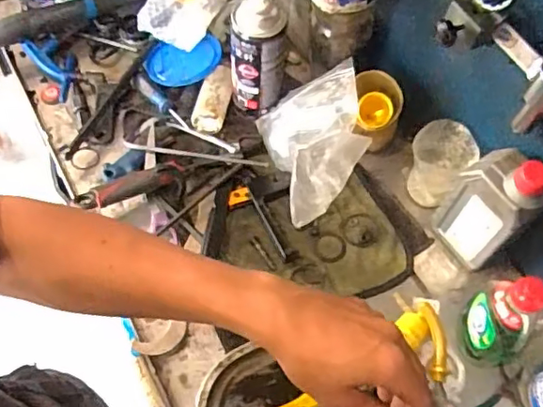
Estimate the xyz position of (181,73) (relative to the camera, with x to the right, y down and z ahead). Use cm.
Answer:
(-12.2, -17.6, 78.0)

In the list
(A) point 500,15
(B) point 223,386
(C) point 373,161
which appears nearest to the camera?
(A) point 500,15

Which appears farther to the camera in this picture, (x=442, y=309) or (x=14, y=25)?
(x=14, y=25)

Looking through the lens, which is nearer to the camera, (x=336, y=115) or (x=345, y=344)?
(x=345, y=344)

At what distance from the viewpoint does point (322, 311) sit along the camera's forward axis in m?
0.41

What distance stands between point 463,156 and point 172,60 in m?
0.40

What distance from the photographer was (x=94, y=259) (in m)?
0.42

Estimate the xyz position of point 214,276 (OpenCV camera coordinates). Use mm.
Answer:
(-41, 53, 418)

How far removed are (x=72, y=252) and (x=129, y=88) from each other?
0.41 m

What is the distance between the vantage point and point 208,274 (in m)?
0.42

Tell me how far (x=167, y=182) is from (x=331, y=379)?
34.5 centimetres

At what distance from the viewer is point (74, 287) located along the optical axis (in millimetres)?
422

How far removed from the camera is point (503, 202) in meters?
0.55

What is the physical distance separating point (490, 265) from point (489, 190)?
0.17 m

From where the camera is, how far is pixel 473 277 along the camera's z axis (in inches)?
26.18

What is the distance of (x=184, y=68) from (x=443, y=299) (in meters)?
0.45

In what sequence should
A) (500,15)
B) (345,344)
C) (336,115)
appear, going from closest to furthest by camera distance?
(345,344)
(500,15)
(336,115)

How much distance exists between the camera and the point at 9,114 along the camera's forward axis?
1812 mm

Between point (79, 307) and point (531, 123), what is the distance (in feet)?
1.41

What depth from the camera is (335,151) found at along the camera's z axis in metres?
0.65

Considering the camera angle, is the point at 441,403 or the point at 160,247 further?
the point at 441,403

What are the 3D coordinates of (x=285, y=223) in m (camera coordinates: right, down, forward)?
(0.016, 0.024, 0.677)

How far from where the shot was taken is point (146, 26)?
786 mm
